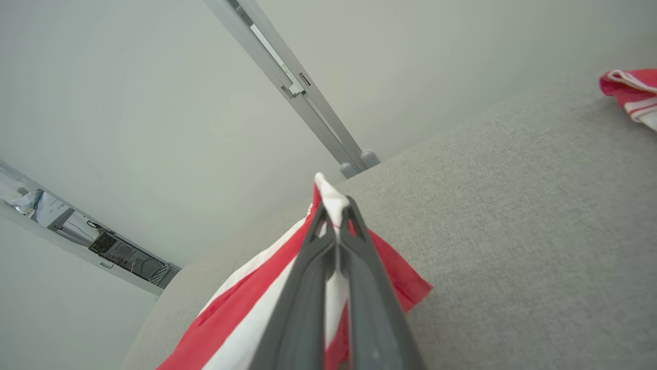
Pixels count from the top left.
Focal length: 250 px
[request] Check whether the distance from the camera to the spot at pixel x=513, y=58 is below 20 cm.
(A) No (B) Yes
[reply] A
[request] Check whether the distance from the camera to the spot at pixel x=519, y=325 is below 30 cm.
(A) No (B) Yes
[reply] B
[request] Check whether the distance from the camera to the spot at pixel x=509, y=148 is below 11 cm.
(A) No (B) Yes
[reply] A
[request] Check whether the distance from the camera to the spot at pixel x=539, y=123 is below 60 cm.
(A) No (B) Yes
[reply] B
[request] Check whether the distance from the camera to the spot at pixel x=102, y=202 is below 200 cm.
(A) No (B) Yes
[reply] B
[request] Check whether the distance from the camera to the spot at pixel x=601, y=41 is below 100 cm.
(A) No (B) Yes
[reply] B
